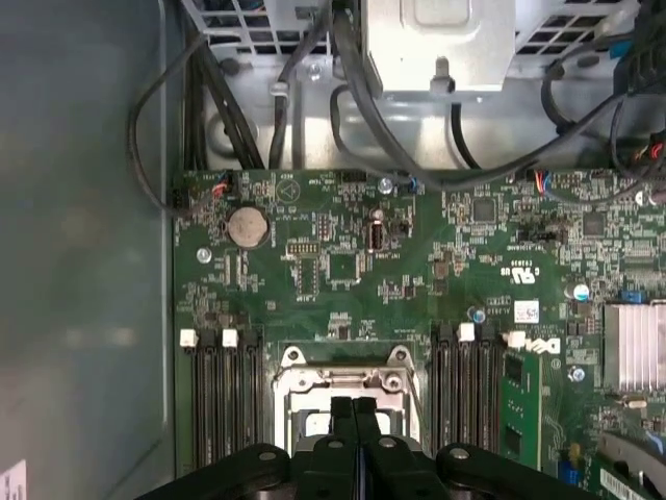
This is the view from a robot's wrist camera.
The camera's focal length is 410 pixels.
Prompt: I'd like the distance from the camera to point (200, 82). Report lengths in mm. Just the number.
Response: 226

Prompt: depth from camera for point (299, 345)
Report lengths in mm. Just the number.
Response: 215

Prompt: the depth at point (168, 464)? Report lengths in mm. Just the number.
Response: 210

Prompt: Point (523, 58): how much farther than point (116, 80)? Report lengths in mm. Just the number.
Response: 60

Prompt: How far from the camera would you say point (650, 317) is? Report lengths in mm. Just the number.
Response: 206

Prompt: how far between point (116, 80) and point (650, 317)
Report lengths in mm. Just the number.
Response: 271

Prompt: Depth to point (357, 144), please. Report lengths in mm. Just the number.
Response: 229

